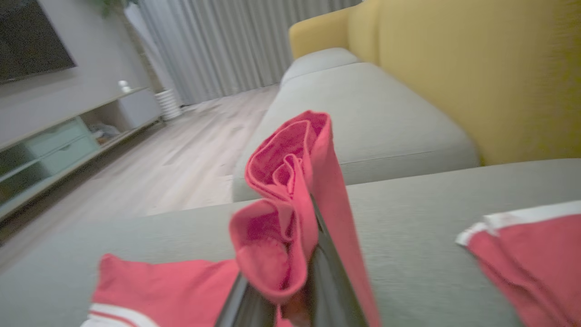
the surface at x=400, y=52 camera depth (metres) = 0.90
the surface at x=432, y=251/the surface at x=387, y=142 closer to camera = surface at x=432, y=251
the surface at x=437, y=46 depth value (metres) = 0.59
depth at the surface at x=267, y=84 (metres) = 3.41
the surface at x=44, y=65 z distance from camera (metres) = 1.76
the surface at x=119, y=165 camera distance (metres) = 1.96
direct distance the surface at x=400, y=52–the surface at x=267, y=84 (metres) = 2.81
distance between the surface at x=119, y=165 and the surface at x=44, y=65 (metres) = 1.02
